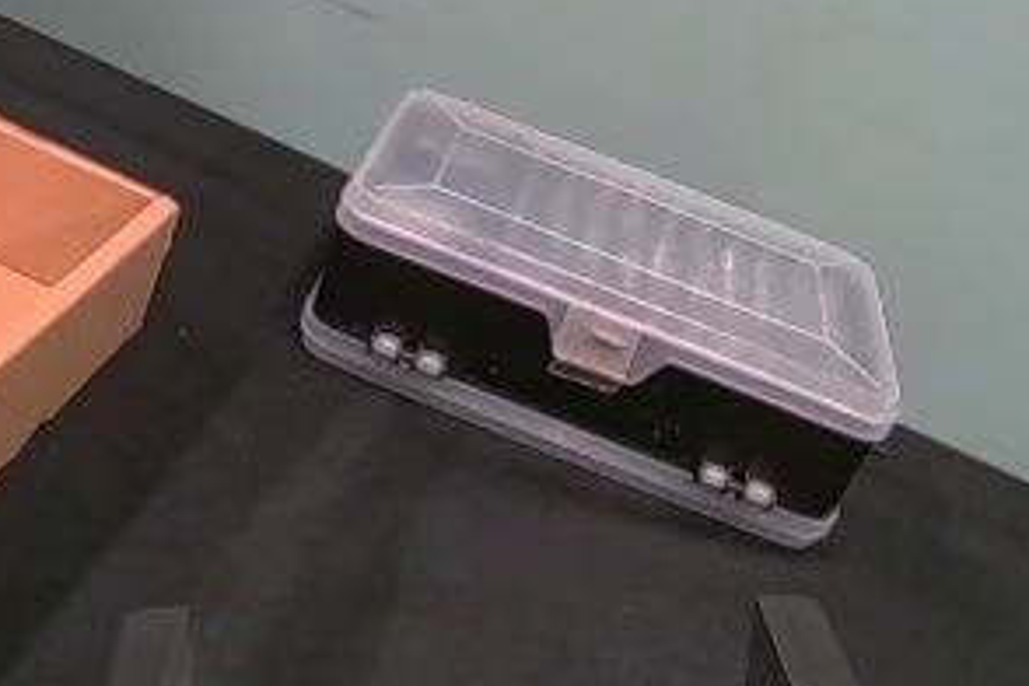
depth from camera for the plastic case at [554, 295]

The plastic case at [554, 295] sits about 35.3 cm away.

